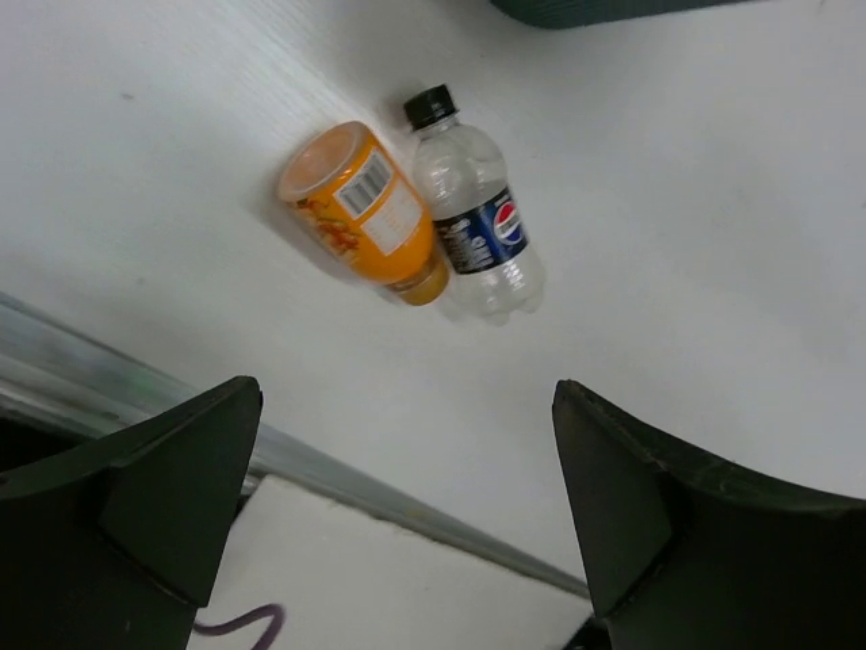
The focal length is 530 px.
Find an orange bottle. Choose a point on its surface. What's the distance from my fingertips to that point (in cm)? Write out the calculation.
Where the fingertips would meet: at (403, 390), depth ≈ 14.9 cm
Orange bottle: at (344, 186), depth ≈ 27.4 cm
Forward = object depth - fingertip depth = 27.4 - 14.9 = 12.5 cm
Right of the fingertips ≈ -3.5 cm
Down from the fingertips ≈ -9.1 cm
Straight-line distance = √(forward² + right² + down²) = √(12.5² + (-3.5)² + (-9.1)²) = 15.9 cm
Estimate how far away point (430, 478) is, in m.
0.45
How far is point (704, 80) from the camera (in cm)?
41.2
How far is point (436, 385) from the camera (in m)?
0.42
